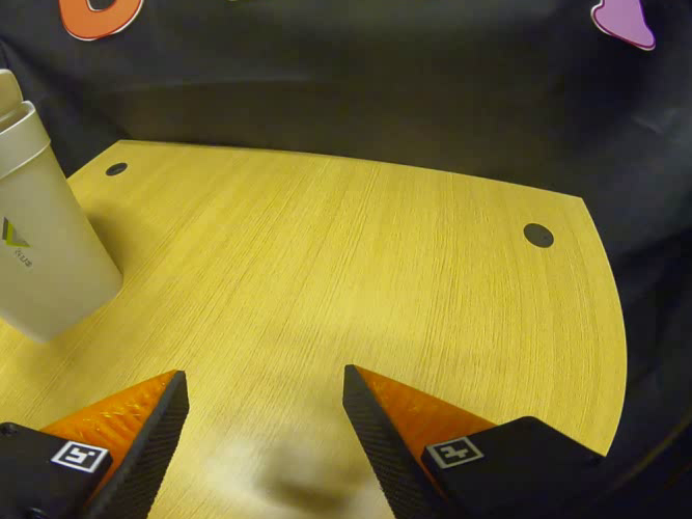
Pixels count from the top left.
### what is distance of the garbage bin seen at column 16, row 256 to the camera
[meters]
~0.214 m

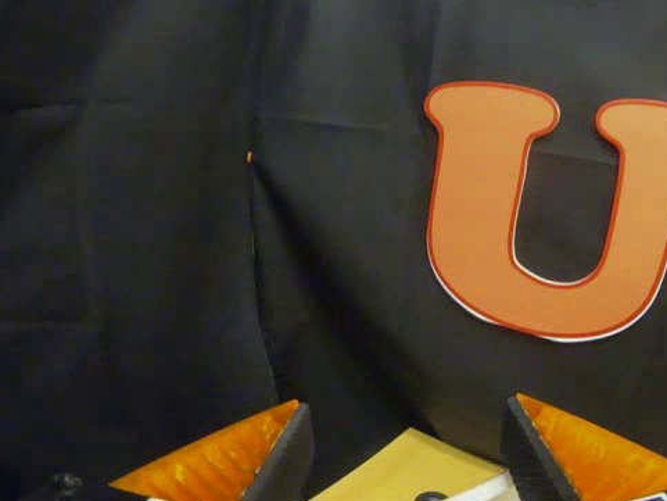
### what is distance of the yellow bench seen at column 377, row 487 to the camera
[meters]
~0.610 m

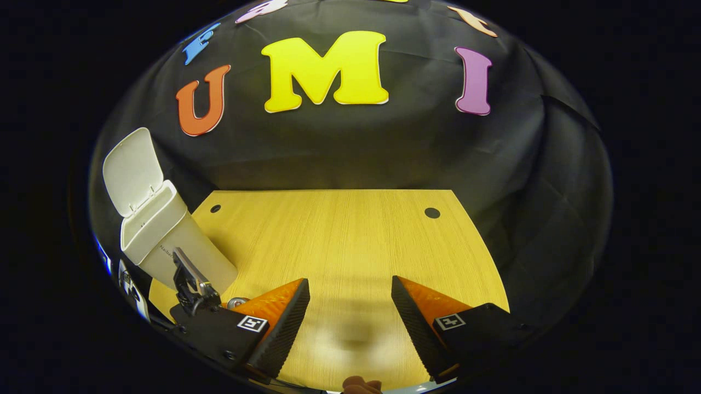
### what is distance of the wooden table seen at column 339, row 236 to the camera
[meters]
~0.472 m

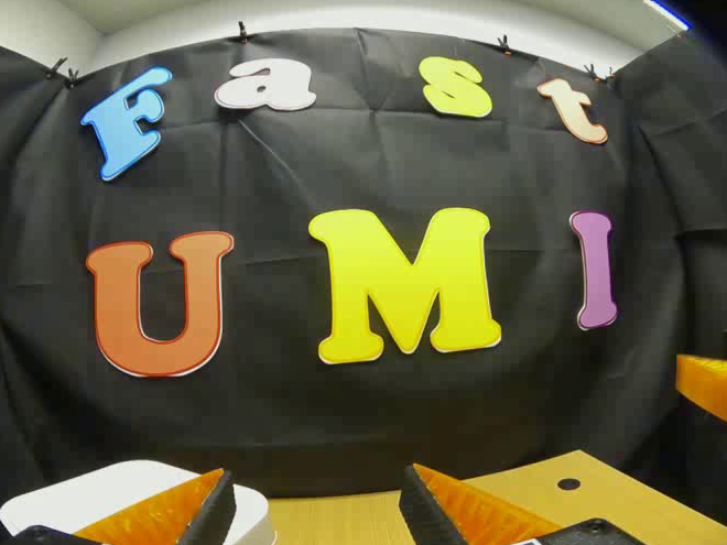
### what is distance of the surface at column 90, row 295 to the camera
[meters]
~0.522 m

